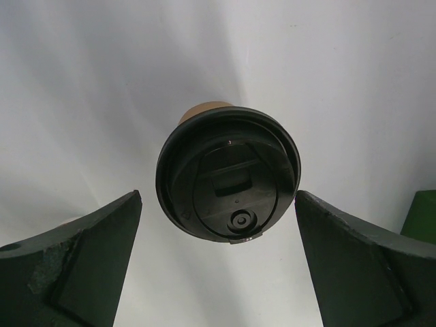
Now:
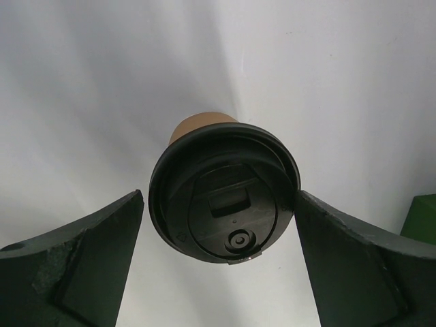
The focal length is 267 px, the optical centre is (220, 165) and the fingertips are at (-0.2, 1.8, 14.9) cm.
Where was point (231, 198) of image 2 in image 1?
[234, 178]
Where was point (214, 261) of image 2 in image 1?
[217, 240]
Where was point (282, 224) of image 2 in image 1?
[282, 206]
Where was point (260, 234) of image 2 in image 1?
[261, 215]
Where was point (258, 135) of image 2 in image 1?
[260, 118]
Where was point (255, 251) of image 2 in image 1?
[256, 232]
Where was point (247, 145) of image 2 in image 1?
[250, 128]
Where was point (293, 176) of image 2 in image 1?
[294, 159]
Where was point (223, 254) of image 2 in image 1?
[225, 233]
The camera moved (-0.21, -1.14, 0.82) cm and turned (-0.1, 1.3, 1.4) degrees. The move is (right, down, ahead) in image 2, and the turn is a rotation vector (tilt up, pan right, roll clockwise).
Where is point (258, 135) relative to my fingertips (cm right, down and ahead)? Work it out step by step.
In image 1: (260, 118)
Lens distortion: small
Without the rotation = (260, 118) rotated by (0.1, -1.3, -1.4) degrees = (253, 117)
Disparity in y = 117 - 135 = -18 px
Pixels from centre = 117 - 165 = -48 px
Depth = (focal length * move down - pixels from centre * move ahead) / disparity = (267 * (-1.14) - (-48) * 0.82) / (-18) = (-304.38 - (-39.36)) / (-18) = -265.02 / (-18) = 14.7 cm
Right of the camera = (x - centre x) * depth / focal length = (258 - 220) * 14.7 / 267 = 2.1 cm
Down from the camera = (y - centre y) * depth / focal length = (135 - 165) * 14.7 / 267 = -1.7 cm
From the fingertips = (right, down, depth) - fingertips = (2.1, -1.7, 14.7) - (-0.2, 1.8, 14.9) = (2.3, -3.5, -0.2) cm
If I closed now, would that point be between the fingertips? no
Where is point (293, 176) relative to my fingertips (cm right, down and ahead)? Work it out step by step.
In image 1: (294, 159)
Lens distortion: small
Without the rotation = (294, 159) rotated by (0.1, -1.3, -1.4) degrees = (287, 157)
Disparity in y = 157 - 176 = -19 px
Pixels from centre = 157 - 165 = -8 px
Depth = (focal length * move down - pixels from centre * move ahead) / disparity = (267 * (-1.14) - (-8) * 0.82) / (-19) = (-304.38 - (-6.56)) / (-19) = -297.82 / (-19) = 15.7 cm
Right of the camera = (x - centre x) * depth / focal length = (293 - 220) * 15.7 / 267 = 4.3 cm
Down from the camera = (y - centre y) * depth / focal length = (176 - 165) * 15.7 / 267 = 0.6 cm
From the fingertips = (right, down, depth) - fingertips = (4.3, 0.6, 15.7) - (-0.2, 1.8, 14.9) = (4.5, -1.2, 0.8) cm
If I closed now, would that point be between the fingertips? maybe
